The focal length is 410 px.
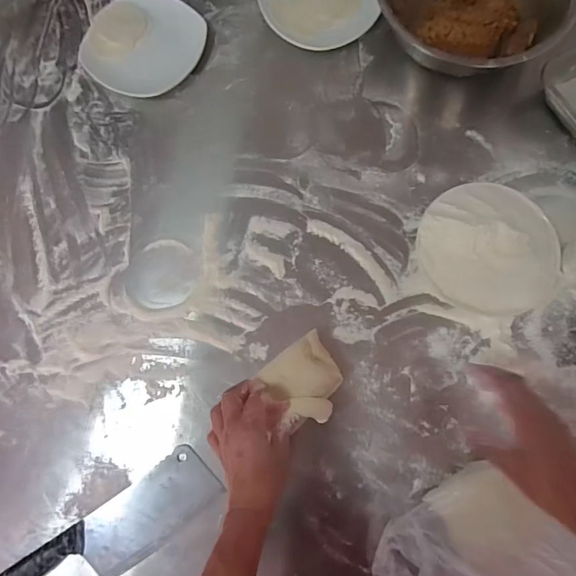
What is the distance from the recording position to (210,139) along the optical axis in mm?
621

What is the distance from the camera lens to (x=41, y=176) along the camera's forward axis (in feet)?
2.05

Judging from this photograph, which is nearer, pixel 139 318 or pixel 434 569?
pixel 434 569

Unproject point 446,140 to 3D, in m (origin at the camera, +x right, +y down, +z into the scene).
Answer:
(0.238, -0.221, 0.609)

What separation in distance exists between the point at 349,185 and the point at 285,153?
107mm

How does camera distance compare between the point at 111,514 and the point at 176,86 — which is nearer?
the point at 111,514

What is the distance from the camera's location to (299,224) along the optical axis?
1.929 feet

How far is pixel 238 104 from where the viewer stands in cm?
63.2

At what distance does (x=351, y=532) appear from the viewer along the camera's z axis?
50.0 centimetres

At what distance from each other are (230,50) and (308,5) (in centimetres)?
14.9

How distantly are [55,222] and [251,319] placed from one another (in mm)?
326

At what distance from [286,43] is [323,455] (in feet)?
2.03

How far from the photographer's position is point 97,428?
1.741 feet

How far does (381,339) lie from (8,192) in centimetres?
58.6

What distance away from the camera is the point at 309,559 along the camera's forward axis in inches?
19.43

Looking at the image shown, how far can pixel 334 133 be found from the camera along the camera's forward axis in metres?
0.62

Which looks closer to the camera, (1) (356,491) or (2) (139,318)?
(1) (356,491)

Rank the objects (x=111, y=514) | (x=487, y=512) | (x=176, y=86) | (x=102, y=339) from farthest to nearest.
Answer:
(x=176, y=86)
(x=102, y=339)
(x=111, y=514)
(x=487, y=512)

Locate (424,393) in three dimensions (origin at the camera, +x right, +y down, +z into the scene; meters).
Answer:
(0.178, 0.136, 0.532)

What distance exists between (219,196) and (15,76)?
406 millimetres

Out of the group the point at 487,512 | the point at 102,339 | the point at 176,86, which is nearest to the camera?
the point at 487,512

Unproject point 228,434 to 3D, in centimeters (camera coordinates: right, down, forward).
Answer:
(-6.0, 14.8, 41.8)

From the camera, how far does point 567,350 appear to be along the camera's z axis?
1.778 ft
